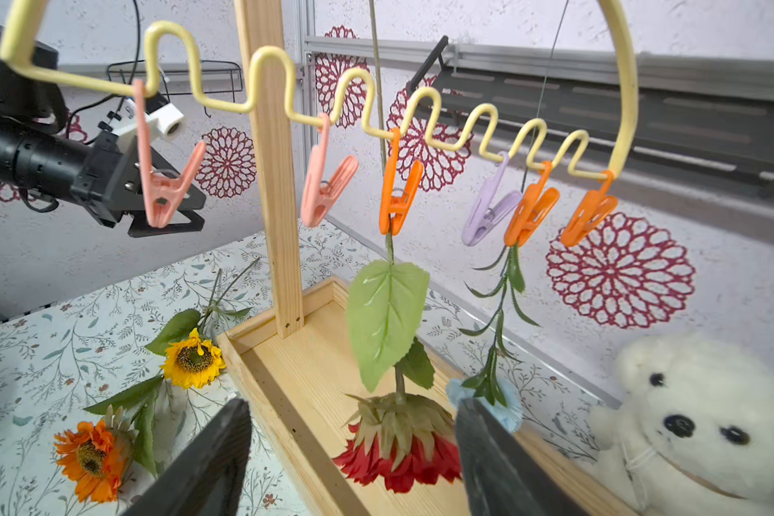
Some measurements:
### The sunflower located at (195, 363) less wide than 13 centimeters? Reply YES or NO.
YES

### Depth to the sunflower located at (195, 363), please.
around 47 centimeters

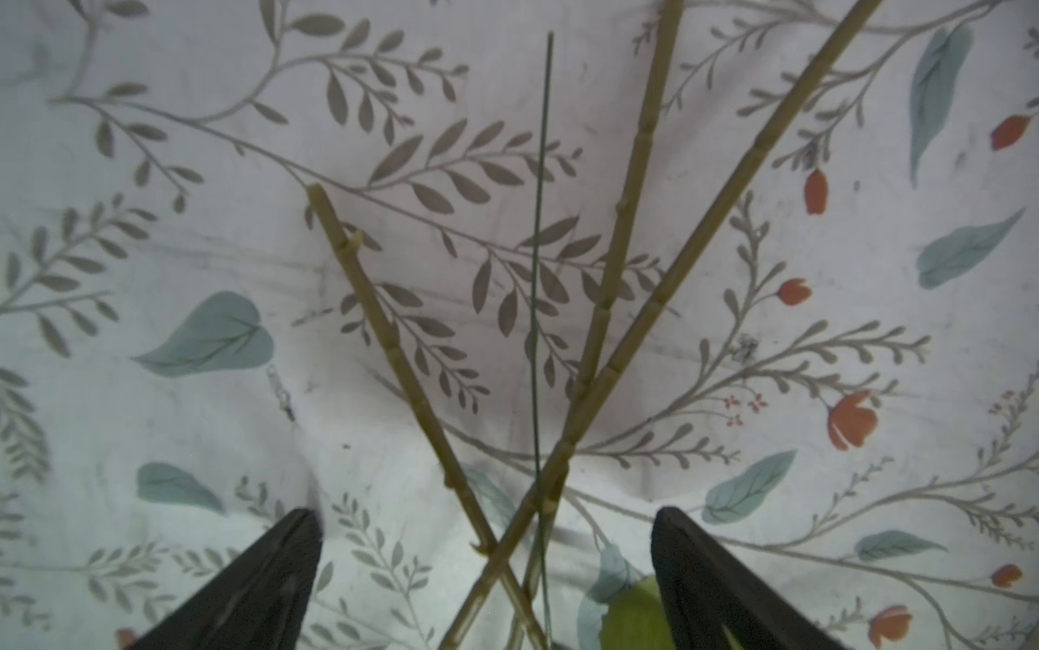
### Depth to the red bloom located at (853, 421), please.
around 10 centimeters

